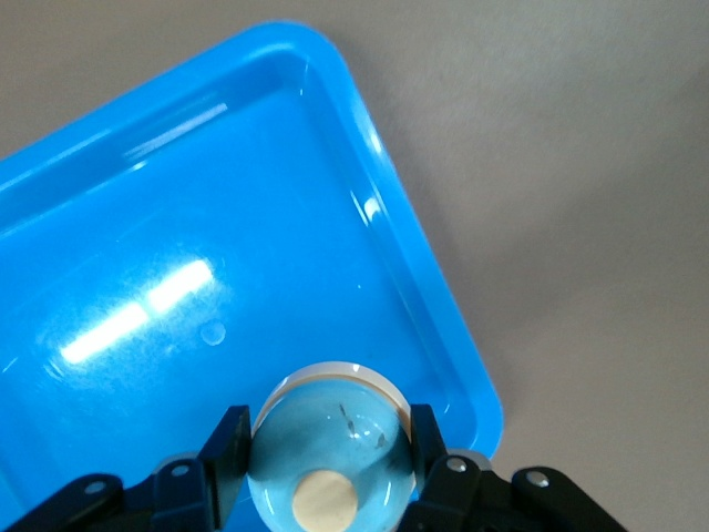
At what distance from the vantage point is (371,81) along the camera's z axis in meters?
0.24

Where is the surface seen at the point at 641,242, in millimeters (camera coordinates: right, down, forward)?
(167, -15, 248)

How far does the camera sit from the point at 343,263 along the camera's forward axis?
249 mm

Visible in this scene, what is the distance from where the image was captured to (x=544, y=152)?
0.24 meters

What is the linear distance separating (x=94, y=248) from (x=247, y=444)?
172 millimetres

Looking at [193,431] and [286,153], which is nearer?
[286,153]

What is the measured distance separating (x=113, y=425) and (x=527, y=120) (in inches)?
12.16

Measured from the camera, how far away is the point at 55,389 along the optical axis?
0.26 meters

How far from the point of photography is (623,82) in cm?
23.7

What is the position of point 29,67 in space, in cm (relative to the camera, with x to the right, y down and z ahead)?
(-18.8, -11.5, 24.4)

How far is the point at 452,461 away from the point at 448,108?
0.632 ft

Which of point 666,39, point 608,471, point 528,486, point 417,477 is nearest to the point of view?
point 528,486

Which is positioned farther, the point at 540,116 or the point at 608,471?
the point at 608,471

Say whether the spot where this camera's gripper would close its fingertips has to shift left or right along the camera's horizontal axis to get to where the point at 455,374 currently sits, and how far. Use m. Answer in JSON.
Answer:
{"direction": "right", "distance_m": 0.064}

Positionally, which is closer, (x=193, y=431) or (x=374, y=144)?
(x=374, y=144)

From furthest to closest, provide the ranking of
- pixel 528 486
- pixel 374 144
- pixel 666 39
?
pixel 666 39 → pixel 374 144 → pixel 528 486

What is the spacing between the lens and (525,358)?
0.26 meters

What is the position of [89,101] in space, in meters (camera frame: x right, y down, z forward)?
(-0.155, -0.096, 0.246)

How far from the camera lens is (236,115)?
24.1 cm

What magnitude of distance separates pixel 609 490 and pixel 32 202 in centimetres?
38.7

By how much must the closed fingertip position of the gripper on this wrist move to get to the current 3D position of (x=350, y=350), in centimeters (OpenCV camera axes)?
(0.7, -1.0, 9.2)

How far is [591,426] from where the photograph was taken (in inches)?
10.40

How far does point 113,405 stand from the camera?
264 mm

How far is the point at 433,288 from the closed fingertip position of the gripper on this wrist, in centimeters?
9.1

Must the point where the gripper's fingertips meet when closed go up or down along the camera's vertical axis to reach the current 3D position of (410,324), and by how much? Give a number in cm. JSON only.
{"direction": "up", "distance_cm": 2.7}

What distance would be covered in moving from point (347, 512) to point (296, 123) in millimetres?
195

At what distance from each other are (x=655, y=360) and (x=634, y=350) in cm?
1.5
